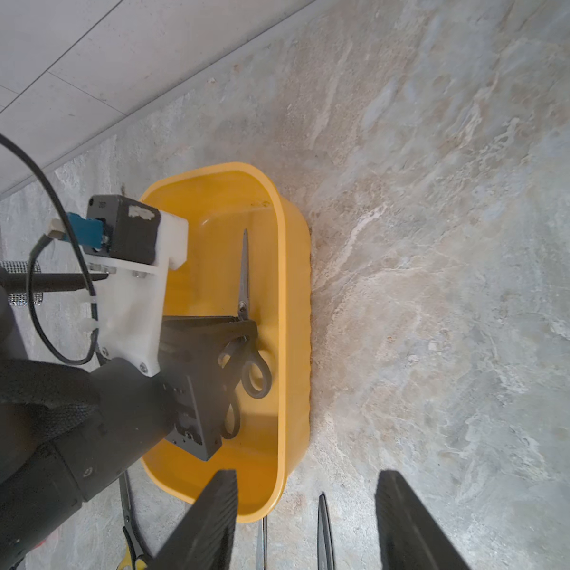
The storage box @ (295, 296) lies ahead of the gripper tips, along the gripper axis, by 150 millimeters.
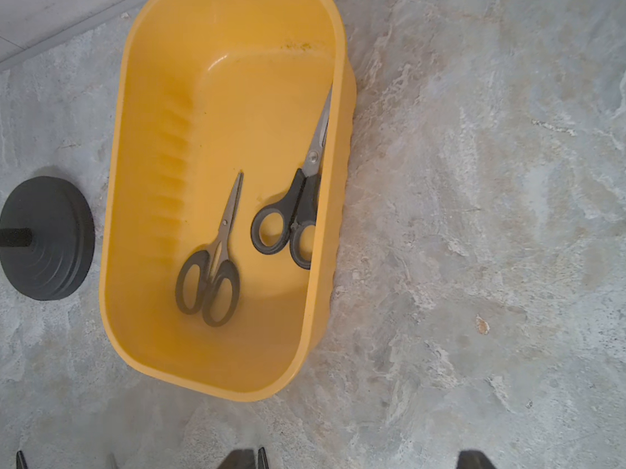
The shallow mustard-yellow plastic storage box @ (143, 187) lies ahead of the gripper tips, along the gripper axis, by 219 millimeters.
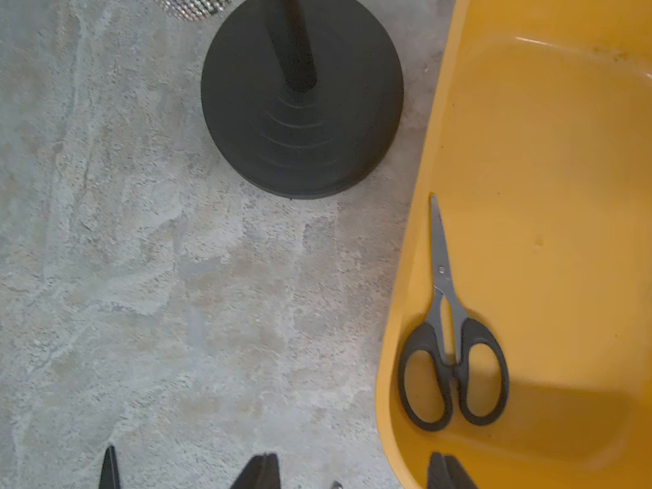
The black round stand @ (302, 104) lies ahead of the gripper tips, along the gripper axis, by 156 millimeters.
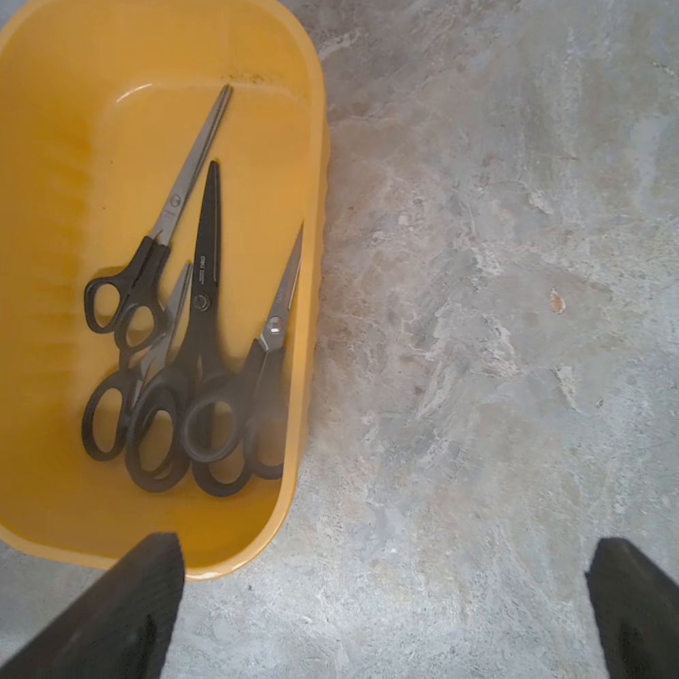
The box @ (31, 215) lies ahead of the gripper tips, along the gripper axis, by 172 millimeters.
